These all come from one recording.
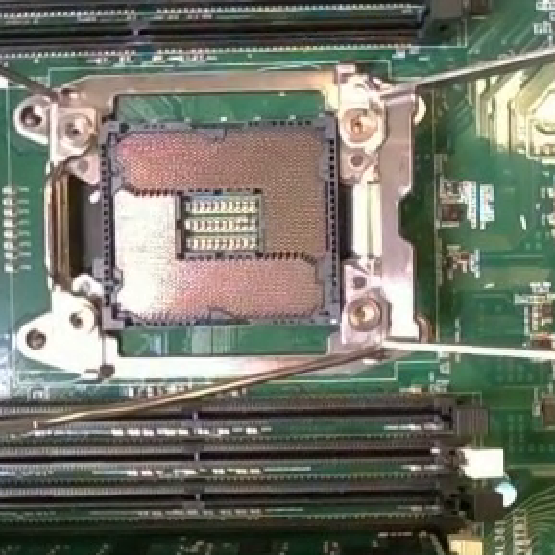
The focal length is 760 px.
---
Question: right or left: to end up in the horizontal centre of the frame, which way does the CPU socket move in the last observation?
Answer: right

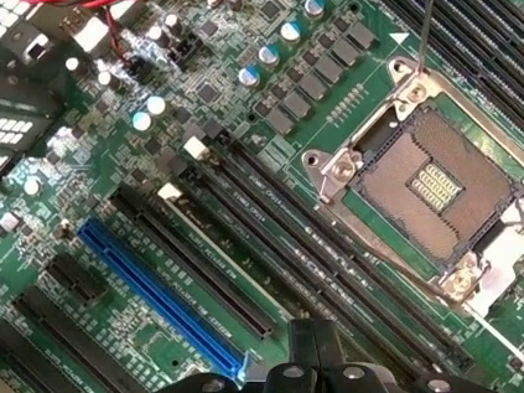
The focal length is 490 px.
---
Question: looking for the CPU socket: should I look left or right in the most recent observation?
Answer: right

